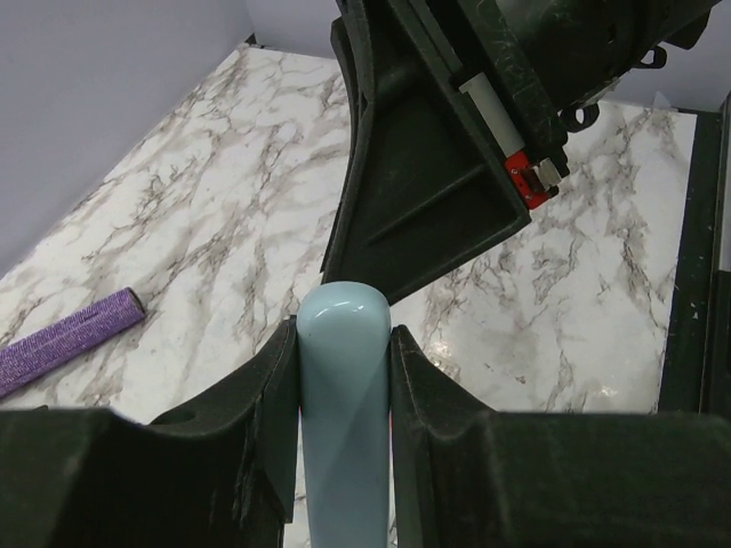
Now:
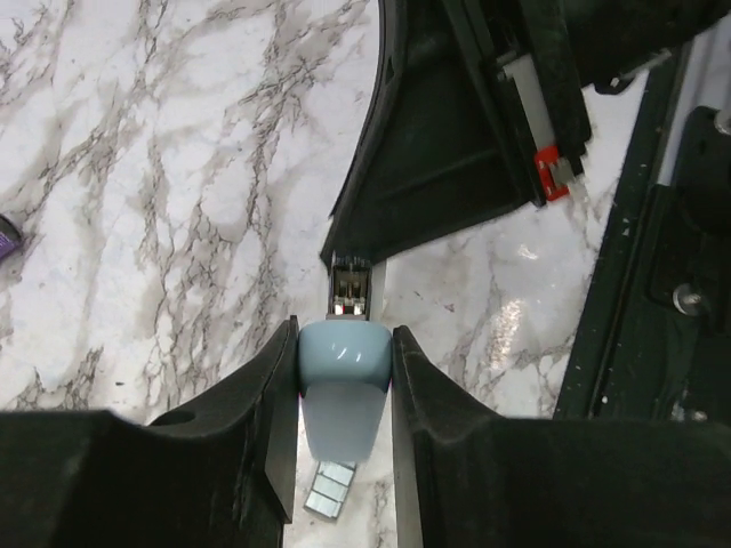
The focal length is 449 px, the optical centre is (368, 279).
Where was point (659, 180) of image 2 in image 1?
[720, 267]
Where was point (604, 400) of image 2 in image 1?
hidden
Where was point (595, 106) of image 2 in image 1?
[643, 208]
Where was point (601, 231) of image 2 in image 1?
[667, 311]
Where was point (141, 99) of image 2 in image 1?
[253, 213]
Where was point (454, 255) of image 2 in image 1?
[521, 331]
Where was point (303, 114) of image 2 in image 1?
hidden
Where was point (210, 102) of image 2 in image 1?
[308, 213]
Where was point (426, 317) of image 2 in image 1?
[498, 388]
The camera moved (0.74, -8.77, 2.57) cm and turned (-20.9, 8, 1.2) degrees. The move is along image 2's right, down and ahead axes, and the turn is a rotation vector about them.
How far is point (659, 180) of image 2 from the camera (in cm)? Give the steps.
Same point in image 1: (720, 267)
Lens distortion: small
Corrected for the turn = (720, 267) rotated by (20.9, -8, -1.2) degrees = (648, 96)
Parallax in y = 96 - 180 = -84 px
Pixels from centre = 96 - 279 = -183 px
Depth = (focal length * move down - pixels from centre * move ahead) / parallax = (449 * (-8.77) - (-183) * 2.57) / (-84) = (-3937.73 - (-470.31)) / (-84) = -3467.42 / (-84) = 41.3 cm
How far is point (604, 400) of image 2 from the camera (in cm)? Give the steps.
Same point in image 1: hidden, so can't triangulate
Estimated depth ≈ 37.2 cm
